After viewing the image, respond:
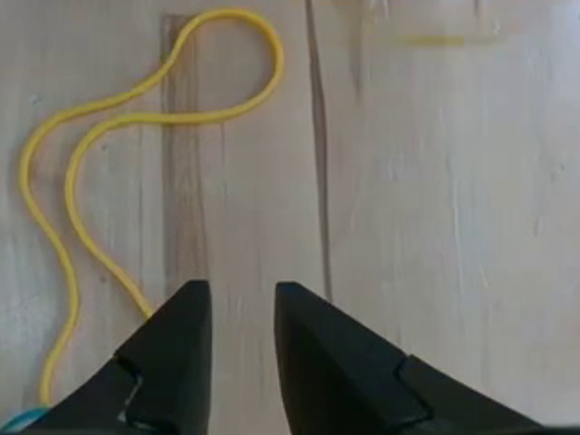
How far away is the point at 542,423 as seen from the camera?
17.7 cm

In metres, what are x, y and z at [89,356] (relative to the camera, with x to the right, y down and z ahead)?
(-0.051, 0.035, 0.144)

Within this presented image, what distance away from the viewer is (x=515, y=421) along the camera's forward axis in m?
0.066

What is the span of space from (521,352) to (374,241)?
0.052 metres

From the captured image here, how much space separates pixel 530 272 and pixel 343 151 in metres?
0.064

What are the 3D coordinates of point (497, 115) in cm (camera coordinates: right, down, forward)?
(6.1, -3.1, 18.9)

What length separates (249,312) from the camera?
0.516ft

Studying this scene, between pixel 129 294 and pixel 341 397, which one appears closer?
pixel 341 397

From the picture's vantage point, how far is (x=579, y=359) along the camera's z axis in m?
0.181

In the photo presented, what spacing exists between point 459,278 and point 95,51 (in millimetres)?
121

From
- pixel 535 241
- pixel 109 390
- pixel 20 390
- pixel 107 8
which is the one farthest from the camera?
pixel 535 241

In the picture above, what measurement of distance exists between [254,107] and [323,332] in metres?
0.097

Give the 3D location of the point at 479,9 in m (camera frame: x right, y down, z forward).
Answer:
(0.058, -0.065, 0.194)

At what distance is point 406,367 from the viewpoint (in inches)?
2.96

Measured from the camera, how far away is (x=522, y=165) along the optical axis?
18.8cm

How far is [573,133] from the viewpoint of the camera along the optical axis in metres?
0.195

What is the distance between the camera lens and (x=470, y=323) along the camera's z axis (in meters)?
0.174

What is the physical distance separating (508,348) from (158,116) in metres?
0.117

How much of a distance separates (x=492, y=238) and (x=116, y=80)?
116 mm

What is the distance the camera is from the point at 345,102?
17.6cm

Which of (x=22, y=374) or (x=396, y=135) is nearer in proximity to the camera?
(x=22, y=374)

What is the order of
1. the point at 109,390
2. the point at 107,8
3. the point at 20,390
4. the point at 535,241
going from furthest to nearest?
1. the point at 535,241
2. the point at 107,8
3. the point at 20,390
4. the point at 109,390

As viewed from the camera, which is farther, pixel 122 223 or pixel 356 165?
pixel 356 165
